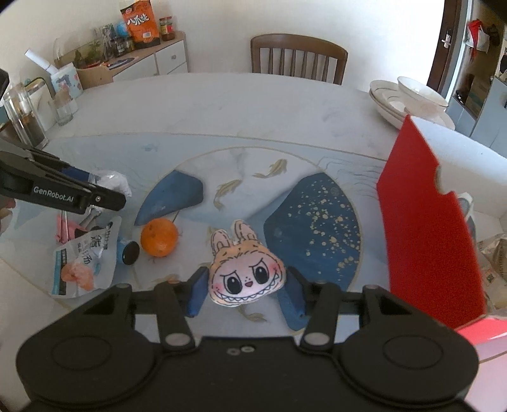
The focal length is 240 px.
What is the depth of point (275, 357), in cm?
5.0
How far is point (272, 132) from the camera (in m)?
0.34
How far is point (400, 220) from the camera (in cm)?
19.6
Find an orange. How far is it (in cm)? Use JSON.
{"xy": [158, 238], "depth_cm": 19.7}
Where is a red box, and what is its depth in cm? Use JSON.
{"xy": [425, 222], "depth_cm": 15.0}
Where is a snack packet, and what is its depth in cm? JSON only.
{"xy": [84, 260], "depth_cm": 18.3}
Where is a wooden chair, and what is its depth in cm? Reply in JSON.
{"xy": [299, 43], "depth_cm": 83.8}
